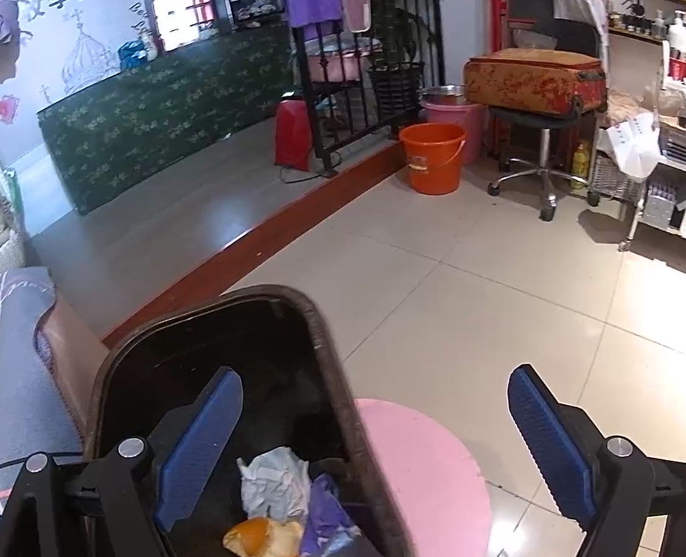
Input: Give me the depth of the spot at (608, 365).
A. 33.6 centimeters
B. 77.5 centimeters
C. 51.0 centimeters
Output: B
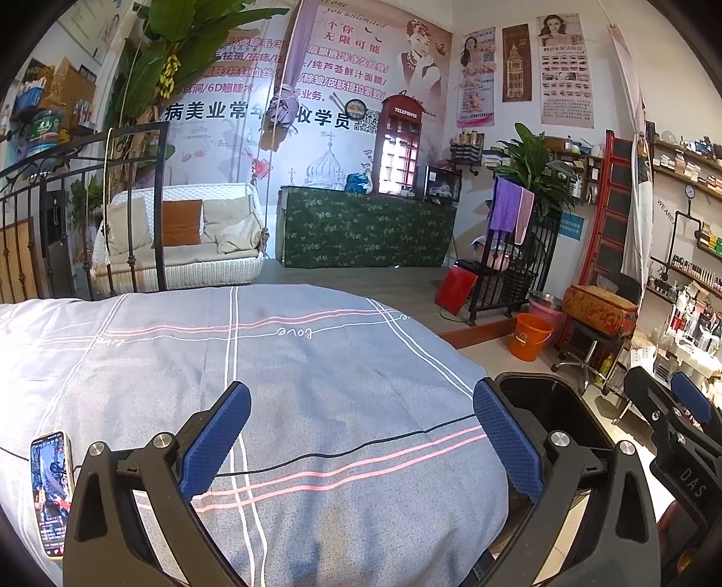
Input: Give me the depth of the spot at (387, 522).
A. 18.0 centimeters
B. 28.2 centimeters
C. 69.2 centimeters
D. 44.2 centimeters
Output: A
